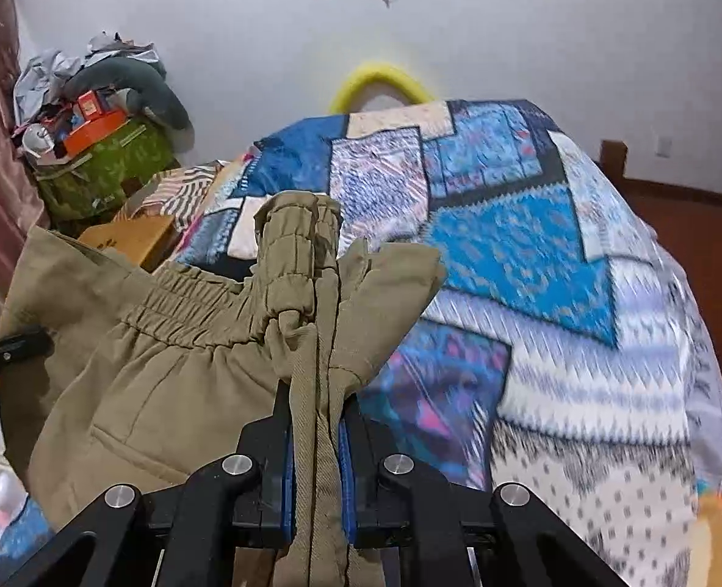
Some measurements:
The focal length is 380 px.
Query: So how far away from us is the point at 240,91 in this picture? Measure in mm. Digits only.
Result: 1358
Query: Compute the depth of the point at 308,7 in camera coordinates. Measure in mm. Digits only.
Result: 1078
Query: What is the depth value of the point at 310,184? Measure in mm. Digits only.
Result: 631
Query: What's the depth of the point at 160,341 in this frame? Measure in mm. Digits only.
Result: 181
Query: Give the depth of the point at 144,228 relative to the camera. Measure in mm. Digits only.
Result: 749
